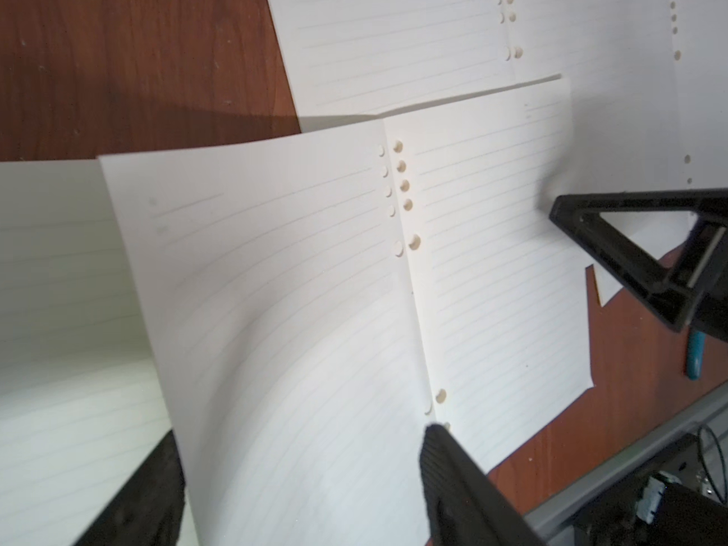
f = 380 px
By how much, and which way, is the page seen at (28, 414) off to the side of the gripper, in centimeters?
9.8 cm left, roughly.
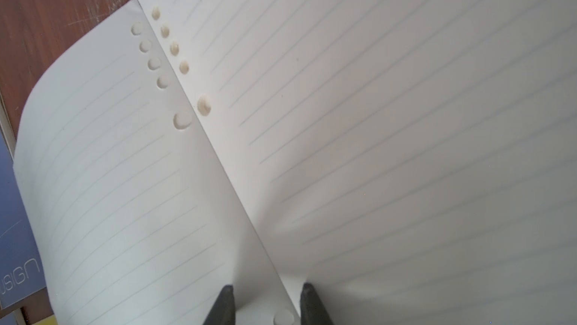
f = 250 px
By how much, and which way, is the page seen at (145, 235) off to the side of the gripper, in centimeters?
5.9 cm left, roughly.
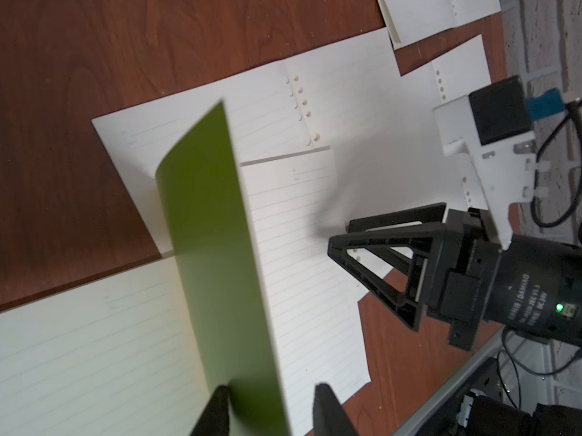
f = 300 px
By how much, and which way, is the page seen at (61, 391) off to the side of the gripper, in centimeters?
11.6 cm left, roughly.
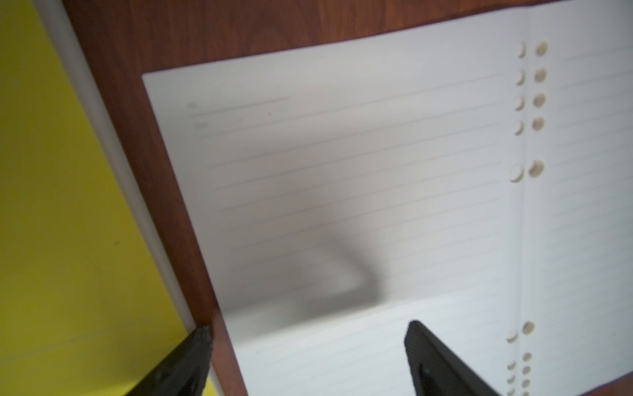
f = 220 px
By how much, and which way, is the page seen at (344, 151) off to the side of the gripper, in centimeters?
1.3 cm right, roughly.
